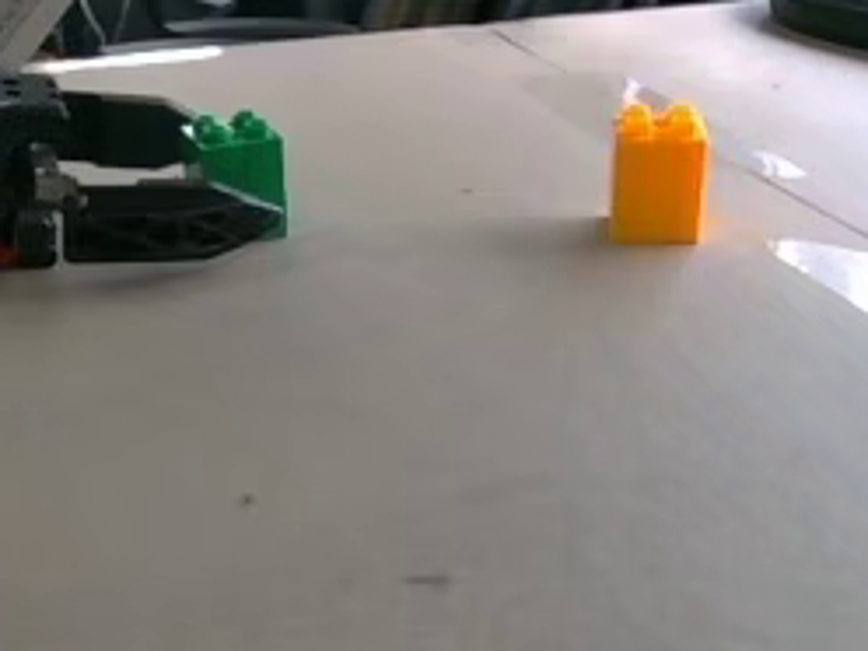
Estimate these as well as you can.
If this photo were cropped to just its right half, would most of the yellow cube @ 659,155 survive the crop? Yes.
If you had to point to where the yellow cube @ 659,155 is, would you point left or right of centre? Right.
